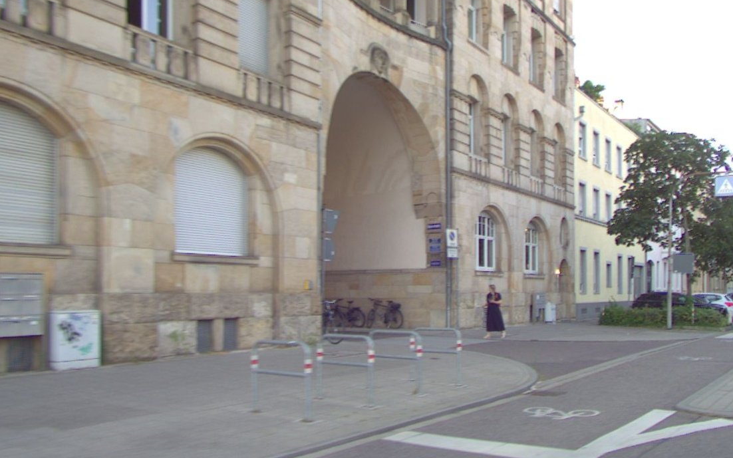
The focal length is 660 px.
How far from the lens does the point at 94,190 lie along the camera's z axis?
39.7ft

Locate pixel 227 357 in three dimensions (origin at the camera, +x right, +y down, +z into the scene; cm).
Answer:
(-275, 247, 1287)

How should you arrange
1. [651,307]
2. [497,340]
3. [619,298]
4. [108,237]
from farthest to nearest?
[619,298]
[651,307]
[497,340]
[108,237]

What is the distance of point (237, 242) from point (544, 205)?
18579 mm

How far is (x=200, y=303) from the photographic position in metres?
13.8

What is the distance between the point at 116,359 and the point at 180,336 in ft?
5.43

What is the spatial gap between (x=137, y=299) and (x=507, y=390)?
708cm

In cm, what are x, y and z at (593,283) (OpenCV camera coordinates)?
(1240, 290, 3638)

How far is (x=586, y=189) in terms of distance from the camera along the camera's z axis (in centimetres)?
3640

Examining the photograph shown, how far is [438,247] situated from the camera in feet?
76.3

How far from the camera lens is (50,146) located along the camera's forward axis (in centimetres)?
1173

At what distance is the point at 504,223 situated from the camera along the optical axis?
2705cm

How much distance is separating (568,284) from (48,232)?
87.9ft

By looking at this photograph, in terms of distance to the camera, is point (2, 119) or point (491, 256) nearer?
point (2, 119)

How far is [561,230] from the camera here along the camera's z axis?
31.8 m

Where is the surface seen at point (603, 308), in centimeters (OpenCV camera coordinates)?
(1243, 404, 3482)

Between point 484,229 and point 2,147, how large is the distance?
60.9 ft

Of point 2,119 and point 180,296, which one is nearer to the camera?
point 2,119

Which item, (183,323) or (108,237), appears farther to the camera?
(183,323)

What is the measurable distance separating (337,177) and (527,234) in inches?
367

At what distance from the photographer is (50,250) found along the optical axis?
11.2m

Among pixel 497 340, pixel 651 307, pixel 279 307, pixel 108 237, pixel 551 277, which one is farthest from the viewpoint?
pixel 551 277

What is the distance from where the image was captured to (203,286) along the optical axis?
1402 centimetres
